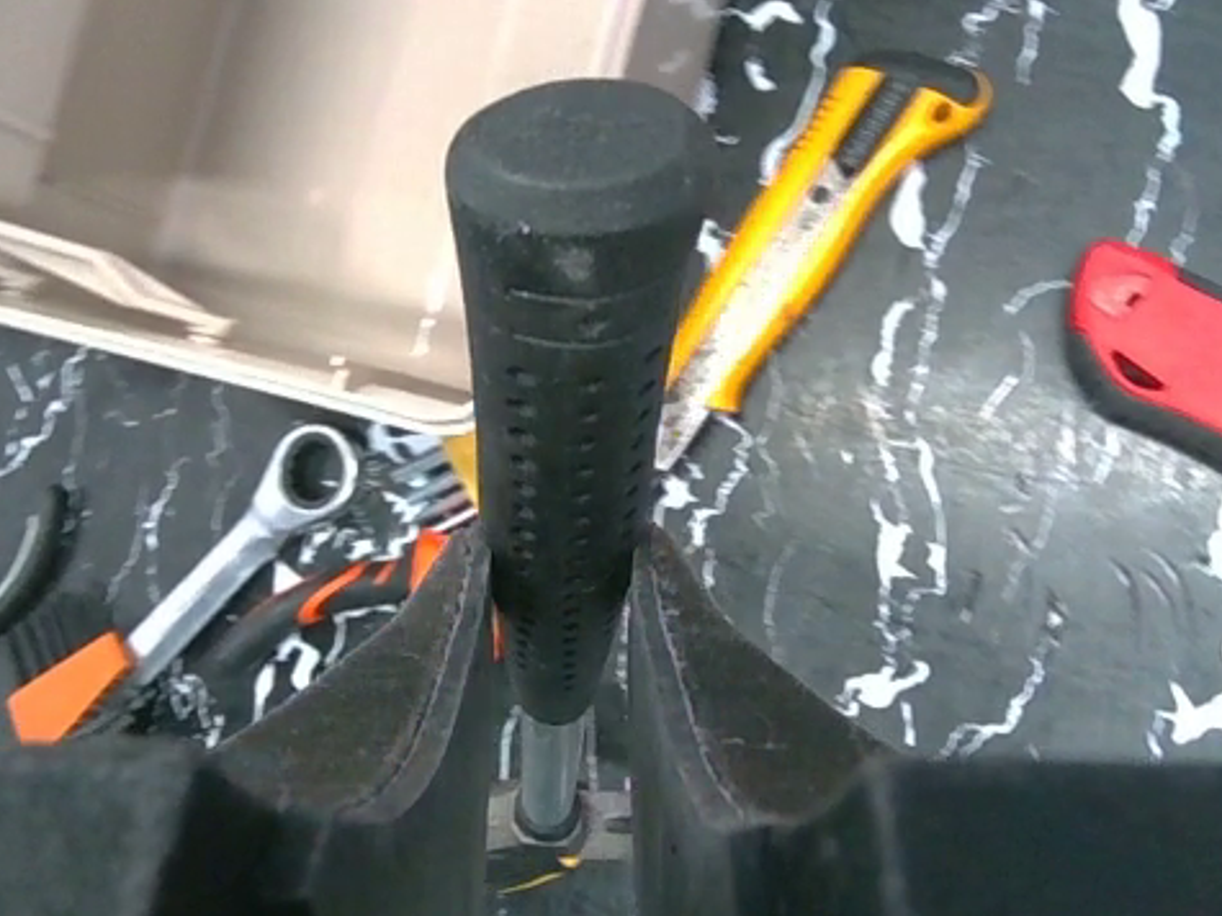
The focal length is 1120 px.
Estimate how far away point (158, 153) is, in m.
0.40
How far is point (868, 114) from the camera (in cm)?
32.3
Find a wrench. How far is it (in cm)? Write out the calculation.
Position in the image: (291, 500)
Edges: (131, 655), (346, 441)
Size in the image = √((346 − 131)² + (655 − 441)²) = 303 px
Physical size ≈ 10.8 cm
Distance from the camera = focal length × physical size / size in the image = 1120 × 10.8 / 303 = 39.9 cm
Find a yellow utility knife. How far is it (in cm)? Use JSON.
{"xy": [906, 101], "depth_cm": 32.0}
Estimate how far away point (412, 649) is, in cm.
9.8
